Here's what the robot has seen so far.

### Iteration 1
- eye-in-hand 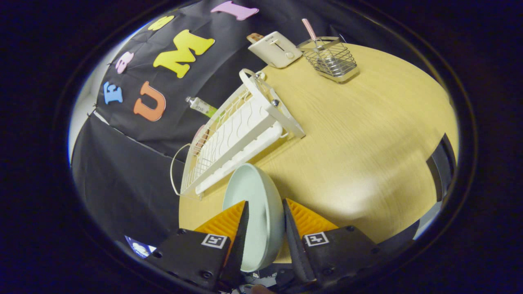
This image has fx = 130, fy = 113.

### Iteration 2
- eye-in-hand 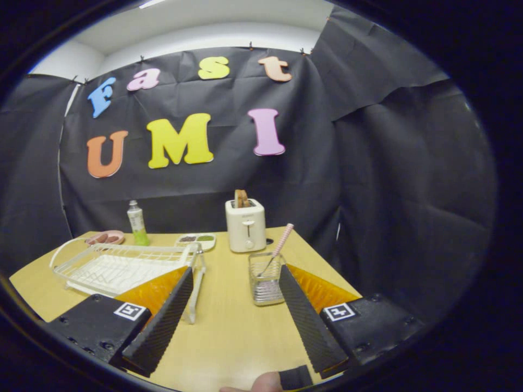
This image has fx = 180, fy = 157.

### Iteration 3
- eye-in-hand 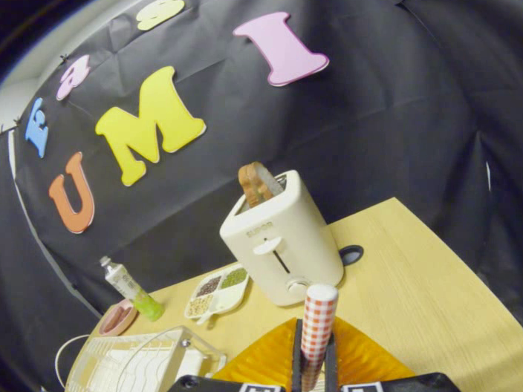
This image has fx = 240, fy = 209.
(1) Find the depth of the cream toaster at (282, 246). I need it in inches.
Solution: 11 inches
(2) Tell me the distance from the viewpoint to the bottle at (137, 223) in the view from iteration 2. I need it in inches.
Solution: 21 inches
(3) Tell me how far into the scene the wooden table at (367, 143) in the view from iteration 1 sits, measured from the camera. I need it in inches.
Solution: 5 inches
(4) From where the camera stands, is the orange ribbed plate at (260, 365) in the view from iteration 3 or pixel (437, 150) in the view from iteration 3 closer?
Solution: the orange ribbed plate at (260, 365) in the view from iteration 3
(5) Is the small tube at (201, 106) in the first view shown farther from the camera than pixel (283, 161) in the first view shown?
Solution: yes
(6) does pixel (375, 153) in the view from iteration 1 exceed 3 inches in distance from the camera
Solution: yes
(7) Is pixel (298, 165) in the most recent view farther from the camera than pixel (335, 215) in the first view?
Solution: yes
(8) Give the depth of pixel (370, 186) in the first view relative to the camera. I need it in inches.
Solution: 4 inches
